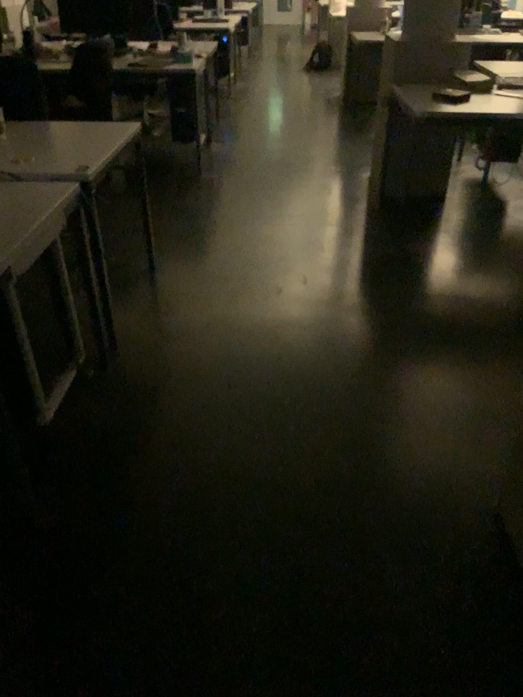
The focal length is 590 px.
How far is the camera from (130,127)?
2.67 metres

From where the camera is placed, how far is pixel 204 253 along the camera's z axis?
10.5ft

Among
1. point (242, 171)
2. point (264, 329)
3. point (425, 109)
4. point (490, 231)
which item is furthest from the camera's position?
point (242, 171)

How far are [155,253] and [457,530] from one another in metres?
2.16

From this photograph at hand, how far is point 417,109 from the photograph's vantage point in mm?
3084

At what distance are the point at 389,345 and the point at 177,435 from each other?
3.27 feet

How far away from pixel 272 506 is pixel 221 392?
58 centimetres

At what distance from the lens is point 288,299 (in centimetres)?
280

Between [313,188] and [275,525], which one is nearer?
[275,525]

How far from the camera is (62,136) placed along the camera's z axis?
2.49 metres

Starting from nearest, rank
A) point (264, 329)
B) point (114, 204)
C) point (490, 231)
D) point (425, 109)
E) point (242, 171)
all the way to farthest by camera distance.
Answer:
1. point (264, 329)
2. point (425, 109)
3. point (490, 231)
4. point (114, 204)
5. point (242, 171)

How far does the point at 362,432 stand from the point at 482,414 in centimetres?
45

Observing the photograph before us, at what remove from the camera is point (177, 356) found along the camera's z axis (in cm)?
238

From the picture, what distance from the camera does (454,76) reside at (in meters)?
3.49

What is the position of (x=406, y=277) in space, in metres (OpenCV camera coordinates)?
(0.74, -0.32, 2.98)

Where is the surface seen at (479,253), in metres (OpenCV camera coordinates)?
(1.21, -0.48, 3.24)

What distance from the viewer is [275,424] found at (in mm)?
2051

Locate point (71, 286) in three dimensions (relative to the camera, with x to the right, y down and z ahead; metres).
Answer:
(-0.62, -0.18, 1.94)

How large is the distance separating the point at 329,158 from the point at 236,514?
3683mm

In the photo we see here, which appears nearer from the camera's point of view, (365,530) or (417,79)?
(365,530)

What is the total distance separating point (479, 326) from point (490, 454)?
0.83 m

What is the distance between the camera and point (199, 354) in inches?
94.6

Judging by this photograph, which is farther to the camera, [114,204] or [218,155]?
[218,155]
